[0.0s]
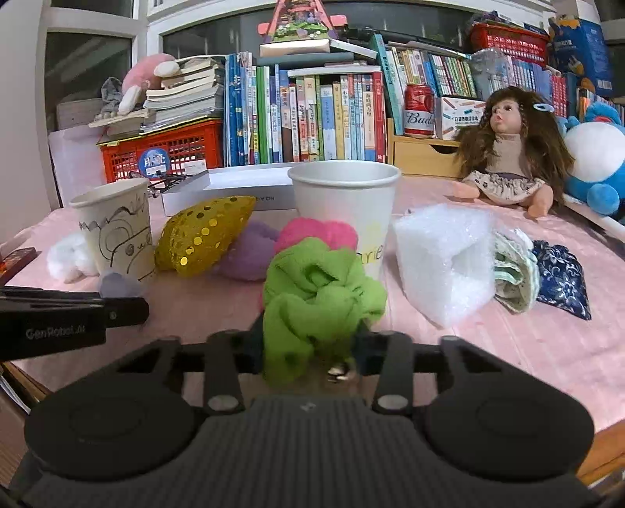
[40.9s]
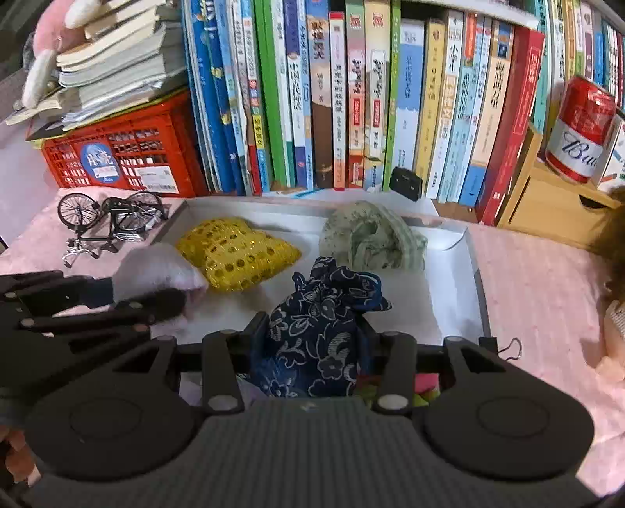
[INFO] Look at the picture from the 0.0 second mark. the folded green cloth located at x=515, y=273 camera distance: 6.2 inches.
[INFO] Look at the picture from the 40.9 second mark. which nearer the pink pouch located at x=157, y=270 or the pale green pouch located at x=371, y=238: The pink pouch.
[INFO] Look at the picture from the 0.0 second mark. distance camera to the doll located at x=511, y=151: 15.4 inches.
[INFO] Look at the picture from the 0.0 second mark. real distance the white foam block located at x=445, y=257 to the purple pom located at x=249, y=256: 5.7 inches.
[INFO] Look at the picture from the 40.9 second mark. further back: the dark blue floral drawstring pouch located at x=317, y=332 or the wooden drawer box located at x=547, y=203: The wooden drawer box.
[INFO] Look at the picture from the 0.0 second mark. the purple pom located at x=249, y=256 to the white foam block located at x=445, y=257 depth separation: 3.1 inches.
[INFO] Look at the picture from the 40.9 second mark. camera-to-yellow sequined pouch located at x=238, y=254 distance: 8.6 inches.
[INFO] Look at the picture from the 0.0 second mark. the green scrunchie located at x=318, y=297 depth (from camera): 4.6 inches.
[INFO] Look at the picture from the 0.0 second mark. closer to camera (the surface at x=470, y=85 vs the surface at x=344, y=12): The surface at x=470, y=85.
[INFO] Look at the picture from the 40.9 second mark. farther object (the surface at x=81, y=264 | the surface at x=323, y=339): The surface at x=81, y=264.
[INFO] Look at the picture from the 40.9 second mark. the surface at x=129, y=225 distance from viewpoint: 12.3 inches.
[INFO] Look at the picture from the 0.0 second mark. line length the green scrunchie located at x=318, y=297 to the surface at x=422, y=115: 21.9 inches.
